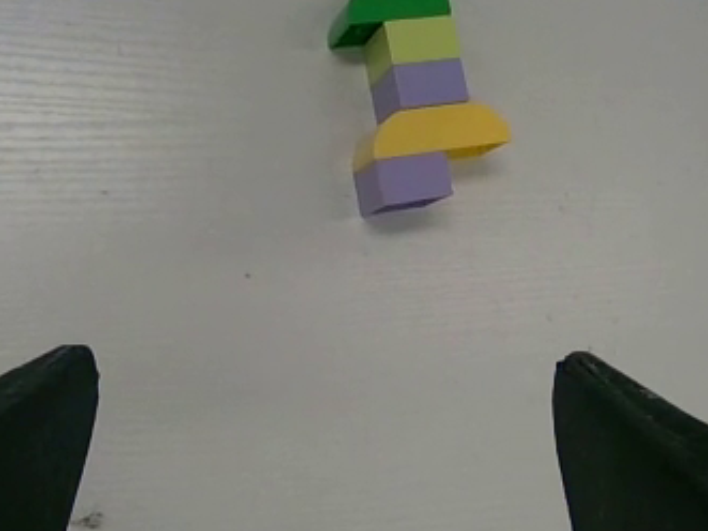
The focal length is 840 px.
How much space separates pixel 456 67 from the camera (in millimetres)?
352

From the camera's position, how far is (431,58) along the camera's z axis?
1.145 feet

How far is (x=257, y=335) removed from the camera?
348 millimetres

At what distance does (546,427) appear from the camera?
1.251 feet

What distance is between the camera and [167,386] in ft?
1.100

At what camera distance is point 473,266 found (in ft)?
1.244

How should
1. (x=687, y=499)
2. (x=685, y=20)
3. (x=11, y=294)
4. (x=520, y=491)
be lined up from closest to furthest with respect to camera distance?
(x=687, y=499)
(x=11, y=294)
(x=520, y=491)
(x=685, y=20)

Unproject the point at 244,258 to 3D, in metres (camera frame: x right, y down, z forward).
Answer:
(-0.046, -0.003, 0.350)

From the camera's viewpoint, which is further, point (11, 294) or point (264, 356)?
point (264, 356)

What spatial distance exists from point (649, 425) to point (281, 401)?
0.255 m

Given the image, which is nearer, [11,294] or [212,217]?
[11,294]

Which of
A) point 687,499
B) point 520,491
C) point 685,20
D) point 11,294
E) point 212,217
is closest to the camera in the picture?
point 687,499

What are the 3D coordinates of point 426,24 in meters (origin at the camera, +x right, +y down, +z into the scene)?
(0.030, -0.101, 0.350)

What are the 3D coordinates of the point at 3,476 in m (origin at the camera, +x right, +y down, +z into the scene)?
(-0.047, 0.028, 0.111)

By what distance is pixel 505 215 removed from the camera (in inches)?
15.22

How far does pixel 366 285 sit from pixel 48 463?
0.244 metres

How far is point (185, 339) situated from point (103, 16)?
13.7 cm

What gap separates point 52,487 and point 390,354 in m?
0.243

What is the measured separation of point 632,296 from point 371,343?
0.134 metres

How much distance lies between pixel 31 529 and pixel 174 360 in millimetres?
219

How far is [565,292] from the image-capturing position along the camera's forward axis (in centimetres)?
39.1

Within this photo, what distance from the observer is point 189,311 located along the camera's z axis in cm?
34.1
